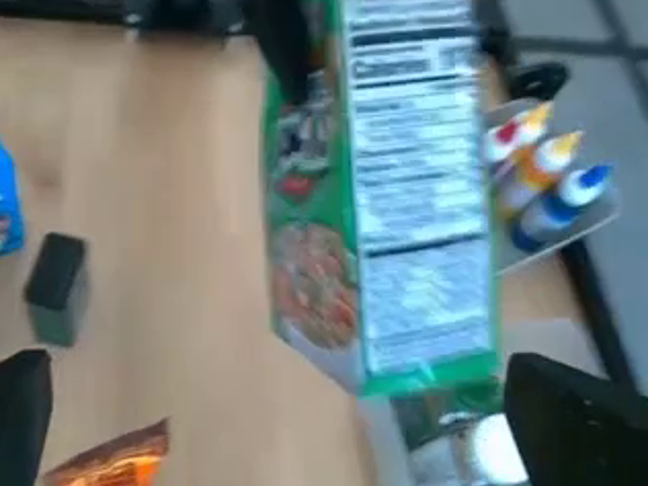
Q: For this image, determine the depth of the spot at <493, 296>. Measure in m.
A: 0.176 m.
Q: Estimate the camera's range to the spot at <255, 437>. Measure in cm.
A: The depth is 51.2 cm.
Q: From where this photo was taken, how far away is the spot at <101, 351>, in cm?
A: About 50.6 cm from the camera.
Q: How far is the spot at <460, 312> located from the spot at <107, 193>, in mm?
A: 467 mm
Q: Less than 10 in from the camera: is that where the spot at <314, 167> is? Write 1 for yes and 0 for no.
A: 1
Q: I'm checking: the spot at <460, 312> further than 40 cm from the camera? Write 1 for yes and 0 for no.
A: 0
